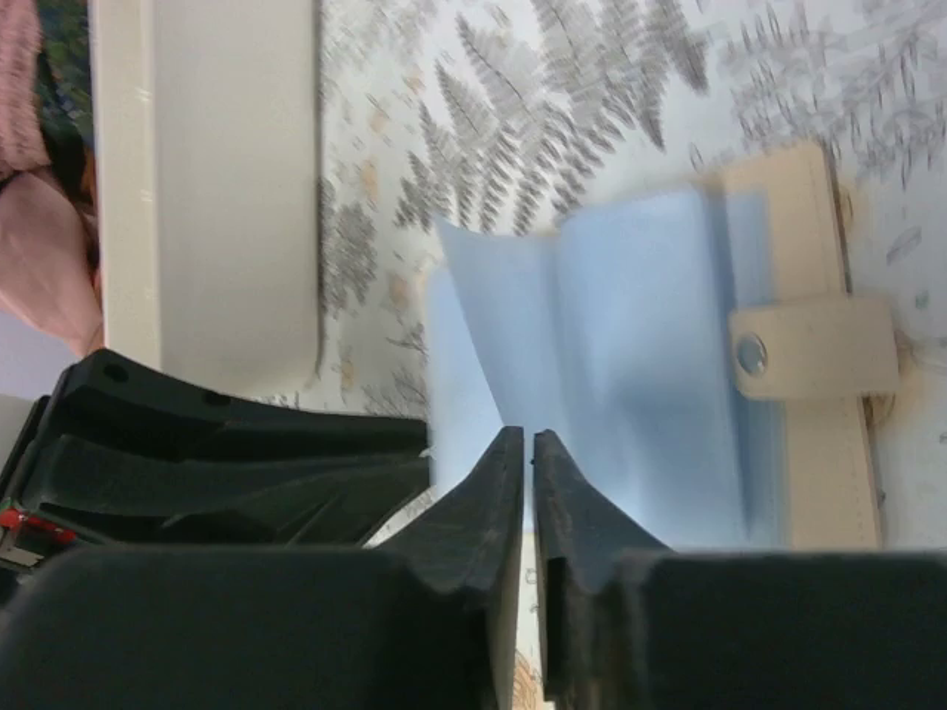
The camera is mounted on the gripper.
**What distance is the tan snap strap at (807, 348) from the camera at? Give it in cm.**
I'd say 15.9 cm.

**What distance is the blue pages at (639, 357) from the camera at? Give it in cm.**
I'd say 18.6 cm.

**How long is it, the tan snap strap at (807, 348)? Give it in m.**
Best guess, 0.038 m.

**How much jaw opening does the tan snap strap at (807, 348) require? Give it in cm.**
That'd be about 2.5 cm.

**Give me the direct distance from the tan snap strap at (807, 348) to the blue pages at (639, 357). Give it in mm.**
~46 mm

